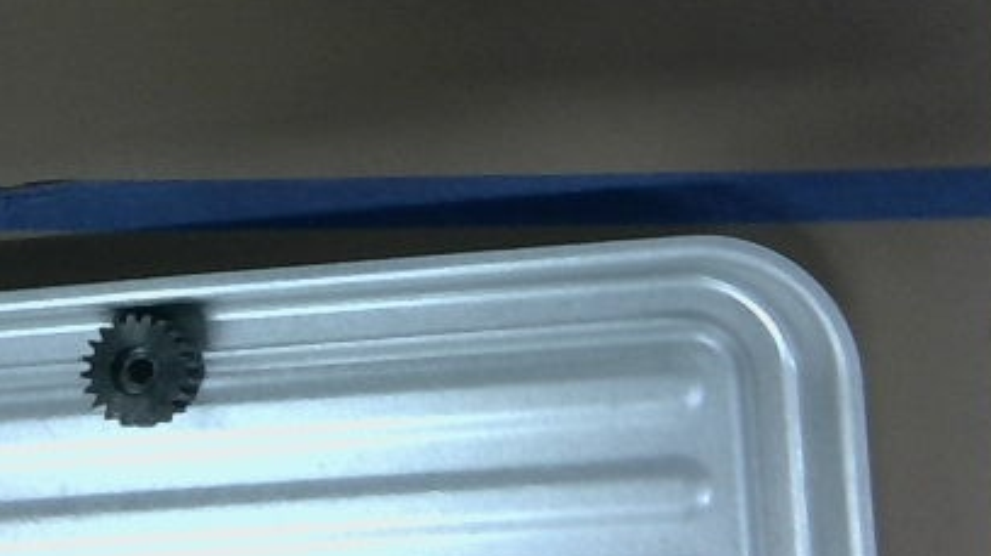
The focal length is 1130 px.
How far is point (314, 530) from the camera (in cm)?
22.4
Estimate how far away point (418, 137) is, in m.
0.22
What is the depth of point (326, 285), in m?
0.22
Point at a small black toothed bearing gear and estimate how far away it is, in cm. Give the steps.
Position in the image: (144, 372)
Opposite edges: (101, 330), (182, 411)
Apparent span = sqrt((182 - 101)**2 + (411 - 330)**2) = 115 px
Actual span ~ 2.2 cm
Depth = focal length * actual span / apparent span = 1130 * 2.2 / 115 = 21.6 cm
